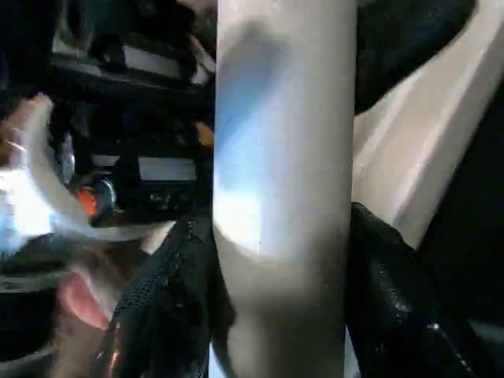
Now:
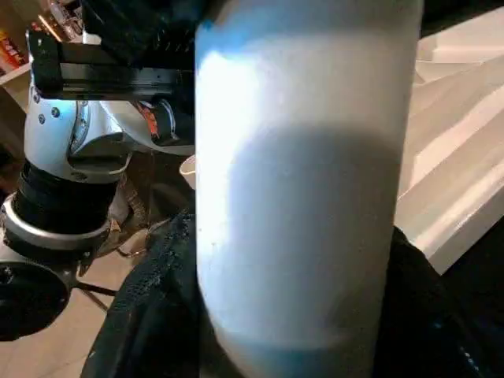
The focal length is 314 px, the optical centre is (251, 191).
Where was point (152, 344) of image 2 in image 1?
on the gripper
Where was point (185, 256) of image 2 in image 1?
on the gripper
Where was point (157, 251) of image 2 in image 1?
on the gripper
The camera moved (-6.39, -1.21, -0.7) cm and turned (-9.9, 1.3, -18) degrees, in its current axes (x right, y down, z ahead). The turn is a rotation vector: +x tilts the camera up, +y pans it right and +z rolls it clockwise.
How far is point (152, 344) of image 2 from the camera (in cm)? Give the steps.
In image 1: it moves with the camera, so can't triangulate
Estimated depth ~ 6.0 cm
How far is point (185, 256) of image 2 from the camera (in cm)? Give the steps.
In image 1: it moves with the camera, so can't triangulate
Estimated depth ~ 7.4 cm
